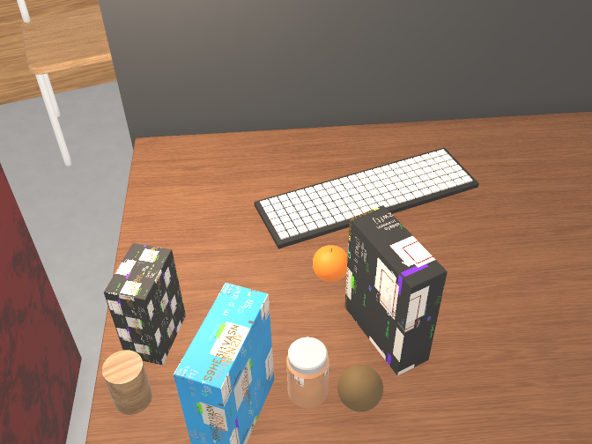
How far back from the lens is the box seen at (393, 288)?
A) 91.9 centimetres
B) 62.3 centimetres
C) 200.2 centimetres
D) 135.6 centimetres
A
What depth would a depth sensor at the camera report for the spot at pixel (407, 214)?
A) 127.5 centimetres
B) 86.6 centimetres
A
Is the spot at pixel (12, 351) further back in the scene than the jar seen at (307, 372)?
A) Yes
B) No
A
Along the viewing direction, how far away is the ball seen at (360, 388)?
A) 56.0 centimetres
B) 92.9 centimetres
B
